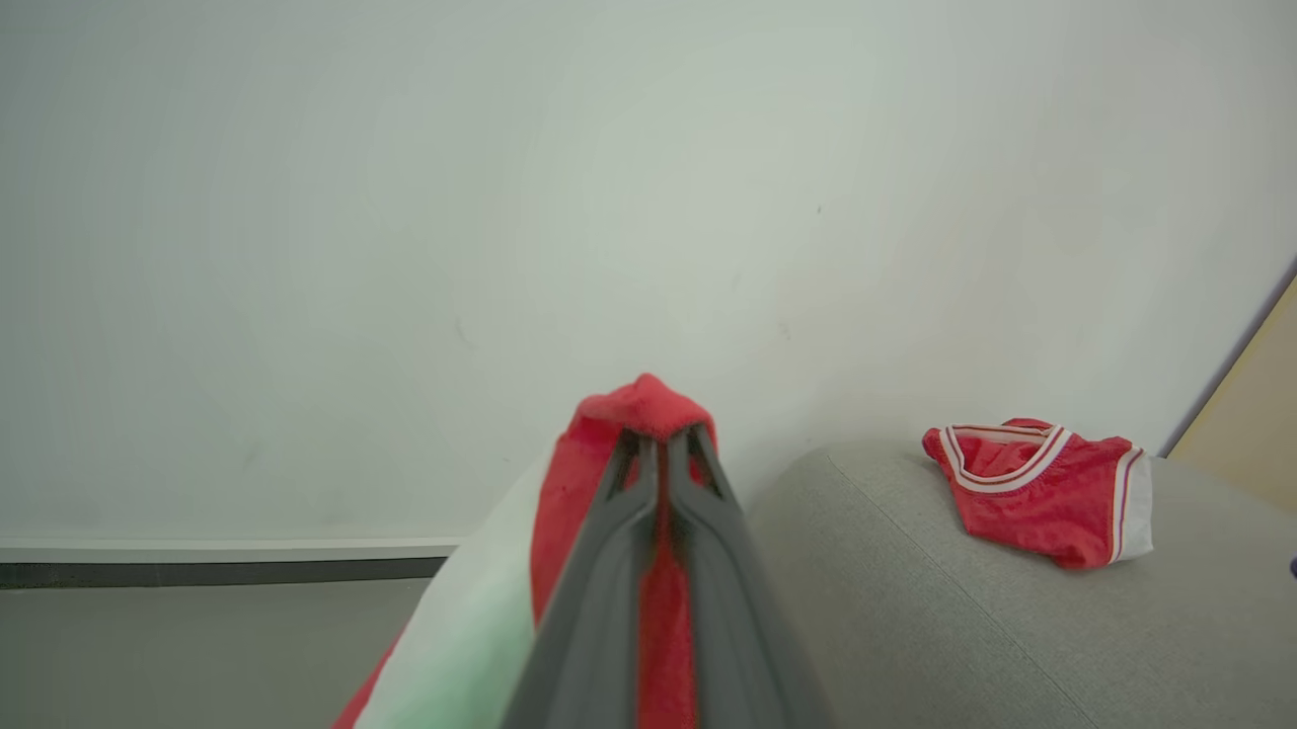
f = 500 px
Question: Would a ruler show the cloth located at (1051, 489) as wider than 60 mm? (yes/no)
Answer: Yes.

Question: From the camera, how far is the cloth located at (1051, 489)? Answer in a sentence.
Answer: The cloth located at (1051, 489) sits about 481 mm away.

